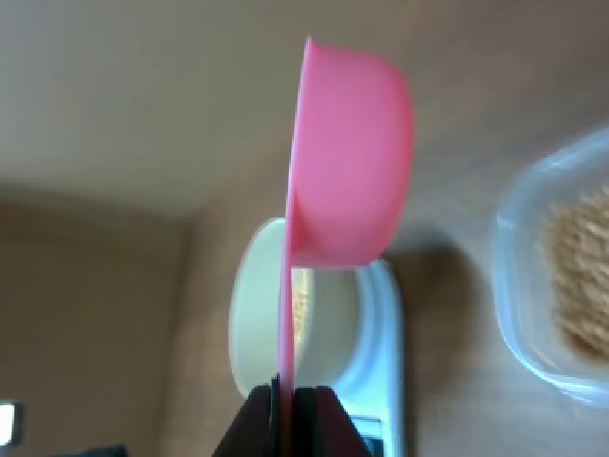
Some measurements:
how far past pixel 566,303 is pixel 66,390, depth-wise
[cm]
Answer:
81.0 centimeters
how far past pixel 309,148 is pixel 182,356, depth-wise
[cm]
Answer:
94.6 centimeters
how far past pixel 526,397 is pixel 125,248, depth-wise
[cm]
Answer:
86.4 centimeters
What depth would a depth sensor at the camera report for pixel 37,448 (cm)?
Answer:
102.7 centimeters
